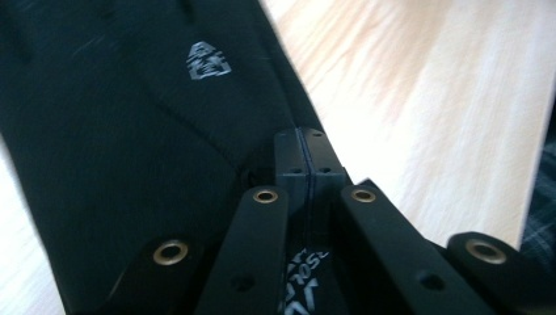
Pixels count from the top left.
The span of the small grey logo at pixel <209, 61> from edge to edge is 1.5 cm.
